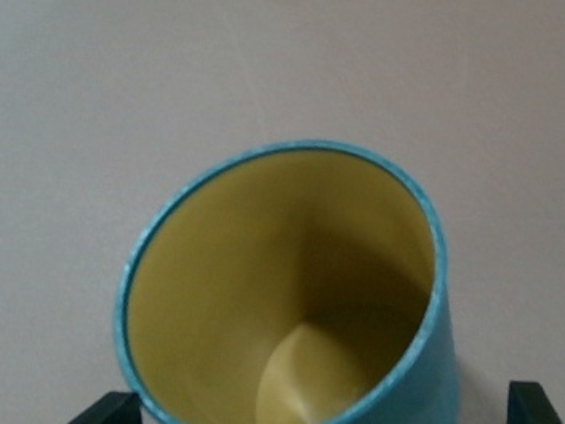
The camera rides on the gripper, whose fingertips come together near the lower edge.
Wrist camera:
With a tolerance of 0.05 m, is the gripper pointed at the cup? Format: JSON
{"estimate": true}
how far forward along the approach axis is the cup relative to the finger tips
(in meters) Format: JSON
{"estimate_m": 0.070}
